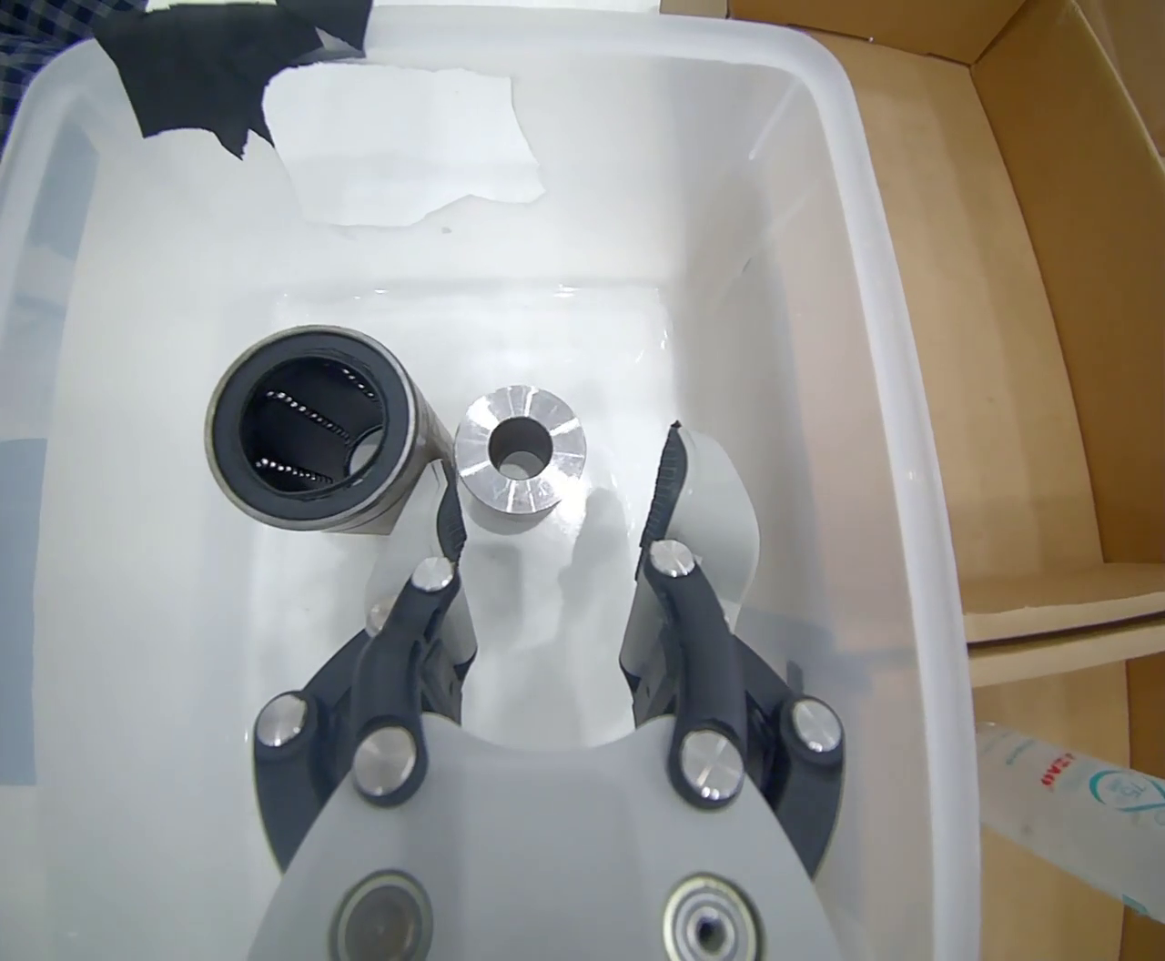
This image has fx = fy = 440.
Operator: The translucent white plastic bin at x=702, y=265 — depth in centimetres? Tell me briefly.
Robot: 16.3 cm.
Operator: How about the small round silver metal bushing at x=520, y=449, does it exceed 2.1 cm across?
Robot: yes
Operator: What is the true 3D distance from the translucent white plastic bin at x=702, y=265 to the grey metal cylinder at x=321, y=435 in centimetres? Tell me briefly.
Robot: It's about 14.8 cm.
